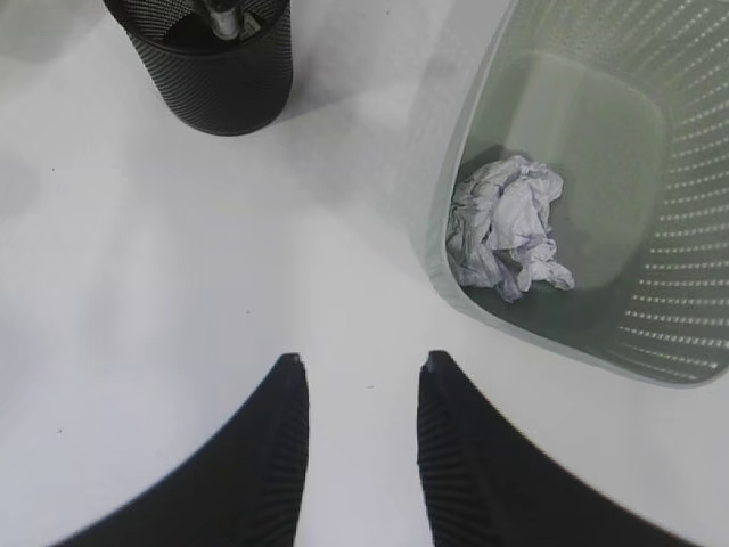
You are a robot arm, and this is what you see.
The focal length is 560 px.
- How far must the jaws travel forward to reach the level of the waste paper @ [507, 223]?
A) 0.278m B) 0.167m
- B
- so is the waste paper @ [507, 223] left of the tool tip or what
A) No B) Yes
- A
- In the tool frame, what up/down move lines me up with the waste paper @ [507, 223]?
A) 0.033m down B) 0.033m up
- A
